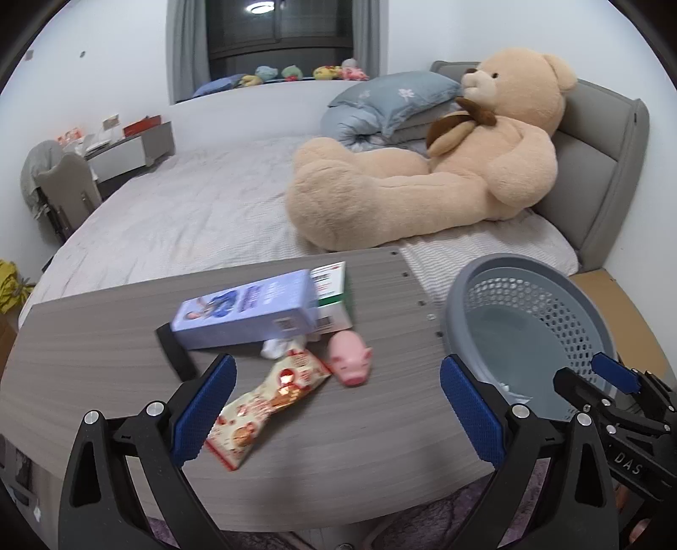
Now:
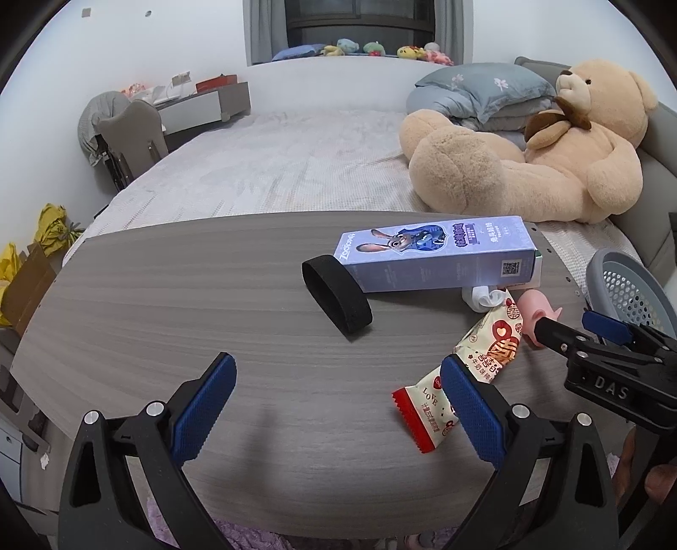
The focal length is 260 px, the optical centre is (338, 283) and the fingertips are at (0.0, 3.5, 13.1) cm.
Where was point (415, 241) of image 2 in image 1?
[216, 308]
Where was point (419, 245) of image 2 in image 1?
[217, 312]
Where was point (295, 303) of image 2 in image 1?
[161, 359]
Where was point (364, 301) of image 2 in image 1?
[184, 359]
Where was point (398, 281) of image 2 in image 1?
[212, 340]
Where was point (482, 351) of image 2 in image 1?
[268, 396]
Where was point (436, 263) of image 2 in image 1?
[227, 327]
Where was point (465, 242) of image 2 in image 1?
[247, 306]
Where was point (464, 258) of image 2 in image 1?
[243, 321]
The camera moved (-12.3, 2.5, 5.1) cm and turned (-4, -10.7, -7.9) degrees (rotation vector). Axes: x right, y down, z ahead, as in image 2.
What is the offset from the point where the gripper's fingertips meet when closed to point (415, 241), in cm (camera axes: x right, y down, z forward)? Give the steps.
In image 1: (216, 308)
Lens distortion: too large to triangulate
Depth by eye ≈ 18.0 cm
Right of the camera ≈ 5.5 cm
Down from the camera ≈ -3.0 cm
From the fingertips = (right, down, depth) − fingertips = (5.5, -3.0, 18.0) − (0.0, 3.5, 13.1) = (5.5, -6.5, 4.9) cm
Is that point where the fingertips would close? no
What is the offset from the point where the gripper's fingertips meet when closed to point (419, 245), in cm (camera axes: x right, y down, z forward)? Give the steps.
In image 1: (217, 312)
Lens distortion: too large to triangulate
Depth by eye ≈ 17.6 cm
Right of the camera ≈ 5.7 cm
Down from the camera ≈ -2.7 cm
From the fingertips = (right, down, depth) − fingertips = (5.7, -2.7, 17.6) − (0.0, 3.5, 13.1) = (5.7, -6.2, 4.5) cm
Is that point where the fingertips would close? no
